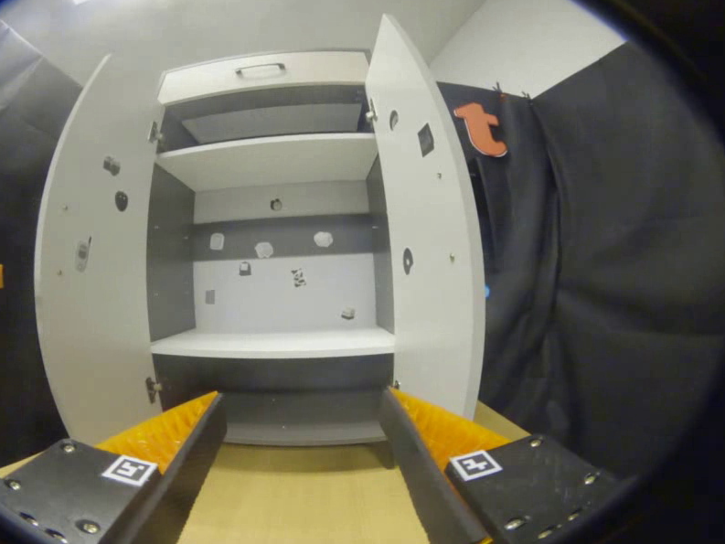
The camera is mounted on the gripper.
Operator: Guess how far the surface at (455, 446) is from the lens. Answer in cm. Round it.
Robot: 9 cm or so.
Operator: What is the depth value of the surface at (304, 455), in cm? Round it.
Robot: Approximately 44 cm.
Operator: What is the depth value of the surface at (549, 296), in cm? Round it.
Robot: Somewhere near 69 cm.
Operator: Camera-wise, the surface at (445, 199) or the surface at (517, 186), which is closer?
Robot: Going with the surface at (445, 199).
Operator: Work out whether the surface at (421, 131) or the surface at (212, 270) is the more distant one.
Robot: I'd go with the surface at (212, 270).
Operator: The surface at (445, 199) from the surface at (304, 455), distance, in cm? Round it.
Robot: Roughly 53 cm.
